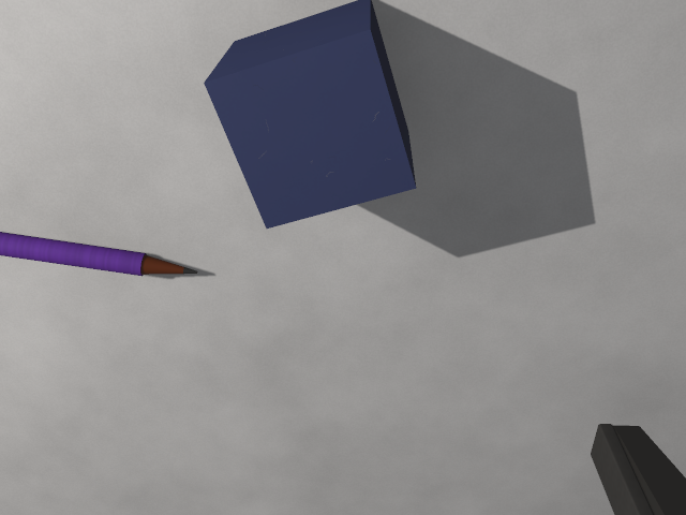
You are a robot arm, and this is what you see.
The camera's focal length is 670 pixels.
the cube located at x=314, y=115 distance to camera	0.197 meters
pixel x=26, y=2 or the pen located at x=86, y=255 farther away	the pen located at x=86, y=255
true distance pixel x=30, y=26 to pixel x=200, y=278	0.116 meters
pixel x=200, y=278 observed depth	0.289 meters
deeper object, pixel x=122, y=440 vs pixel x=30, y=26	pixel x=122, y=440
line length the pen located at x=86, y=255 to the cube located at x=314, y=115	0.131 meters
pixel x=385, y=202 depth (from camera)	0.267 meters
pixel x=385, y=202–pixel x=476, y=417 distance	0.126 meters
